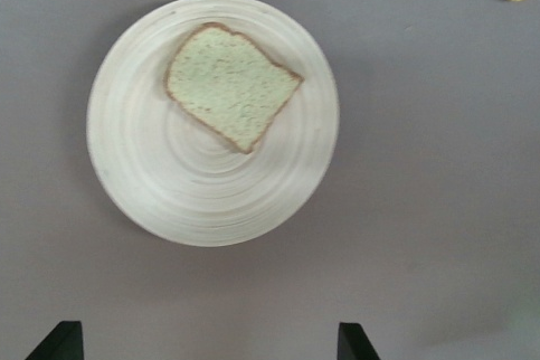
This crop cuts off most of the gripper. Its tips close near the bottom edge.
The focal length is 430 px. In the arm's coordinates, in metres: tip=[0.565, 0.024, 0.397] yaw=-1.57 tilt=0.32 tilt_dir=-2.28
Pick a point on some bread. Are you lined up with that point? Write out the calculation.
Bread: pixel (223, 78)
Where the gripper would land: (149, 148)
Offset right in the picture ≈ 0.087 m
Offset up in the picture ≈ 0.080 m
Picture right, in the arm's axes = (cos(yaw), sin(yaw)) = (cos(-1.57), sin(-1.57)) = (0.001, -1.000)
Picture up, in the arm's axes = (-sin(yaw), cos(yaw)) = (1.000, 0.001)
Move = offset right × picture right + offset up × picture up = 0.087 × (0.001, -1.000) + 0.080 × (1.000, 0.001) = (0.080, -0.087) m
New position = tip + move = (0.565, 0.024) + (0.080, -0.087) = (0.645, -0.063) m
Length of the move = √(0.080² + (-0.087)²) = 0.118 m
Lined up (within 0.02 m)? 0.118 ≥ 0.02, so no
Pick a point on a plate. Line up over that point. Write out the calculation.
Plate: pixel (170, 173)
Where the gripper would land: (149, 148)
Offset right in the picture ≈ 0.023 m
Offset up in the picture ≈ -0.034 m
Picture right, in the arm's axes = (cos(yaw), sin(yaw)) = (cos(-1.57), sin(-1.57)) = (0.001, -1.000)
Picture up, in the arm's axes = (-sin(yaw), cos(yaw)) = (1.000, 0.001)
Move = offset right × picture right + offset up × picture up = 0.023 × (0.001, -1.000) + (-0.034) × (1.000, 0.001) = (-0.034, -0.023) m
New position = tip + move = (0.565, 0.024) + (-0.034, -0.023) = (0.531, 0.001) m
Length of the move = √((-0.034)² + (-0.023)²) = 0.041 m
Lined up before moving (within 0.02 m)? 0.041 ≥ 0.02, so no
